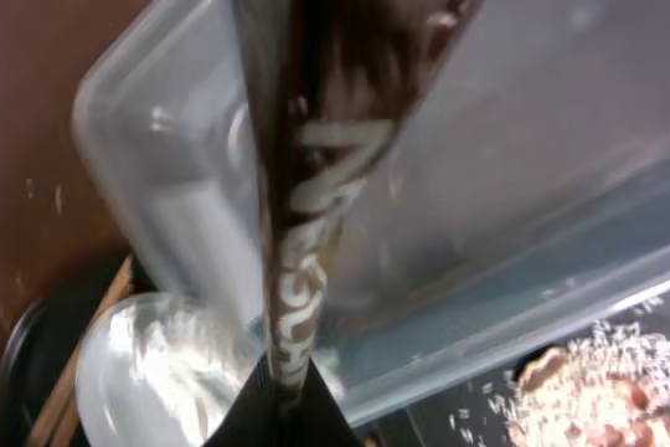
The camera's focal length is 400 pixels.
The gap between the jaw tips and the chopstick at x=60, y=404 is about 0.343 metres.
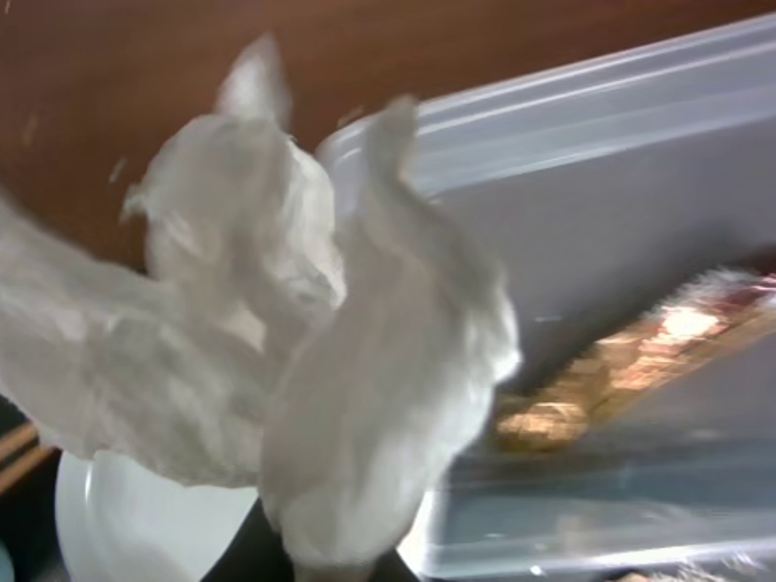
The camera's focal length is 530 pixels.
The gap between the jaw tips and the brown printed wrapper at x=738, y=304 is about 0.269 metres.
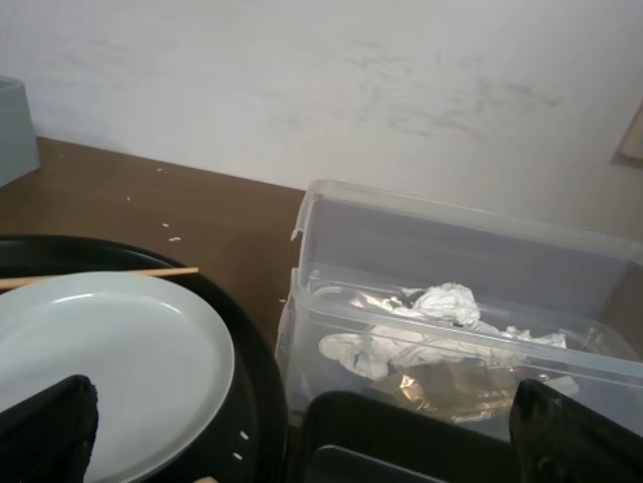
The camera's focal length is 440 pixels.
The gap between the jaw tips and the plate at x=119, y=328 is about 0.275 metres.
